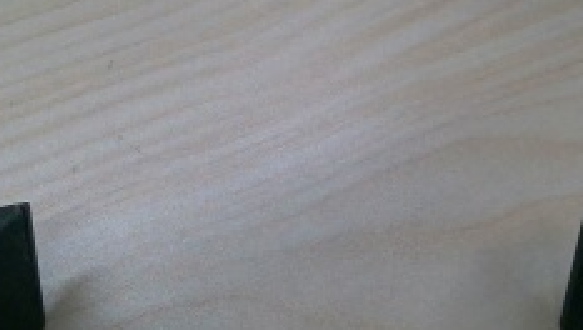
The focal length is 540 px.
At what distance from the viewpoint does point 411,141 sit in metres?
0.117

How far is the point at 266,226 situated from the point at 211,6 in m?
0.059

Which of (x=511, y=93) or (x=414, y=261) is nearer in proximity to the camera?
(x=414, y=261)

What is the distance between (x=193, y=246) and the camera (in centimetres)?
10.3

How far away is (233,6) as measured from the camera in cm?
13.3

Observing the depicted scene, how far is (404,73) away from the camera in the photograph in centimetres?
12.6

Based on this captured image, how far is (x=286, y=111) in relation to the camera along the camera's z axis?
0.119 metres

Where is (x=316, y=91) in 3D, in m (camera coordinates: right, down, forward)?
(0.005, -0.016, 0.122)

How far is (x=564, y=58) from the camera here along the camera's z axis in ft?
0.428

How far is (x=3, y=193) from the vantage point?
106 millimetres

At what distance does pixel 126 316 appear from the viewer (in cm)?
9.5

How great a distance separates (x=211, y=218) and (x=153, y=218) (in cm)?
1.1

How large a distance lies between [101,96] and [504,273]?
9.1cm

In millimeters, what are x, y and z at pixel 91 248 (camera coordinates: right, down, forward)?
(-39, 16, 101)

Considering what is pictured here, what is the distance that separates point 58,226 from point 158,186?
0.069 feet

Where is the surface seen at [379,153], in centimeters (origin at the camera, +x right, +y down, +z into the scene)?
(1.8, -0.2, 11.5)

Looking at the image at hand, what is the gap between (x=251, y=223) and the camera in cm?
10.6

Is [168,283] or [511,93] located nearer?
[168,283]

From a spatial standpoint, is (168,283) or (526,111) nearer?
(168,283)

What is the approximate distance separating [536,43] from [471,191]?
0.044 meters
